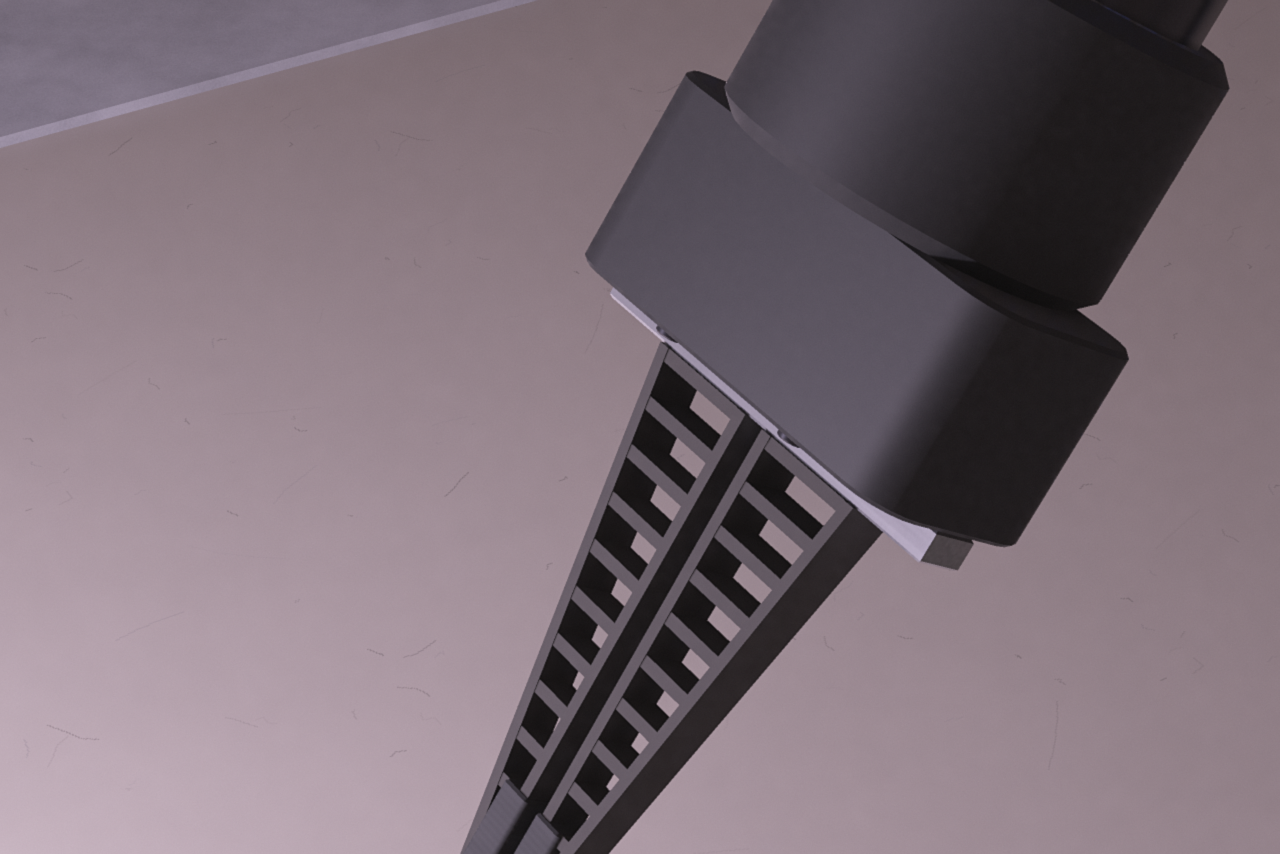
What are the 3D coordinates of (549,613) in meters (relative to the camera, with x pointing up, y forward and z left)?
(-0.068, 1.166, 0.033)

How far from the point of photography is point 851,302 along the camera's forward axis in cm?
50.2

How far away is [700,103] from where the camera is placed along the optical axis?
1.747 feet

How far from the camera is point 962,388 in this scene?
48.9cm

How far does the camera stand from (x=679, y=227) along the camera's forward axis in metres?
0.530

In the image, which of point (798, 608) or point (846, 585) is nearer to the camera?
point (798, 608)

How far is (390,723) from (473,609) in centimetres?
6.9

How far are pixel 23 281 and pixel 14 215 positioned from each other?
0.178 feet

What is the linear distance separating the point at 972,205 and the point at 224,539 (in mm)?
742

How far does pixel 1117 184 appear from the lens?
1.630ft

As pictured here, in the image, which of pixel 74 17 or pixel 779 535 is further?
pixel 74 17

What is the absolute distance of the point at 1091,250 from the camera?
19.76 inches

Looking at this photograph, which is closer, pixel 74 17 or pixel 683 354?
pixel 683 354

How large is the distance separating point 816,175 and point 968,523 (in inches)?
2.36

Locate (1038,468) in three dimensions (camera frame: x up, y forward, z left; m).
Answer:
(-0.007, 0.508, -0.063)

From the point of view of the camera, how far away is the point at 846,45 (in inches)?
19.42

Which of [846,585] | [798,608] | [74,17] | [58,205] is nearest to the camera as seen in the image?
[798,608]

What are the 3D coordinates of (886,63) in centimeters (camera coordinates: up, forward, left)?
(5.5, 48.9, -3.7)

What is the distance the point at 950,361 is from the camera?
489mm

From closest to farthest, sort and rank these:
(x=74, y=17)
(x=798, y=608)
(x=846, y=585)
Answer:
1. (x=798, y=608)
2. (x=846, y=585)
3. (x=74, y=17)

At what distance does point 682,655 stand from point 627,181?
0.081m

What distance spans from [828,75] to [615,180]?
0.927 metres

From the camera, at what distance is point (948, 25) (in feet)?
1.591
